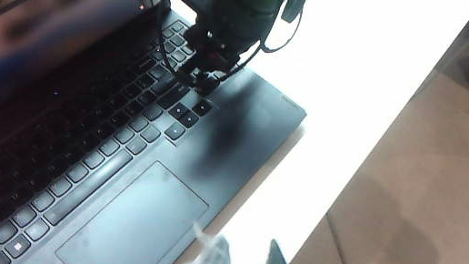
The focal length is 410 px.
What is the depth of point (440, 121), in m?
1.508
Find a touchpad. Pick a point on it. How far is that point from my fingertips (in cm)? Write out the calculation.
Where the fingertips would meet: at (246, 254), depth ≈ 9.5 cm
Touchpad: at (134, 233), depth ≈ 39.4 cm
Forward = object depth - fingertip depth = 39.4 - 9.5 = 29.9 cm
Right of the fingertips ≈ -13.6 cm
Down from the fingertips ≈ 10.0 cm
Distance = sqrt(forward^2 + right^2 + down^2) = sqrt(29.9^2 + (-13.6)^2 + 10.0^2) = 34.3 cm
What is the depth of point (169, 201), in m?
0.414
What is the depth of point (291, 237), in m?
0.436
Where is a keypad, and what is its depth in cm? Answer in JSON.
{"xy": [184, 101], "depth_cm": 48.1}
